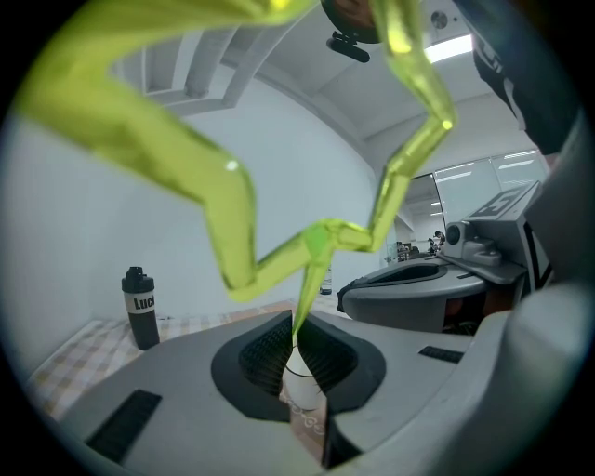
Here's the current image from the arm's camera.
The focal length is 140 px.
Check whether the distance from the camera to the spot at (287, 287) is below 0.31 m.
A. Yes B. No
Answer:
B.
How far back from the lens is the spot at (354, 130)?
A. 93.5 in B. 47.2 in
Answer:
A.
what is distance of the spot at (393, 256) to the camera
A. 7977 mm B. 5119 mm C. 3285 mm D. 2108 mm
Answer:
D.
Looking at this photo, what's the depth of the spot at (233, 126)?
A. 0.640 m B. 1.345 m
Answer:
A.
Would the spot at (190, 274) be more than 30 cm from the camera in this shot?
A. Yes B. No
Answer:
A.
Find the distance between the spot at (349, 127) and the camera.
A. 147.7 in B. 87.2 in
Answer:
B.
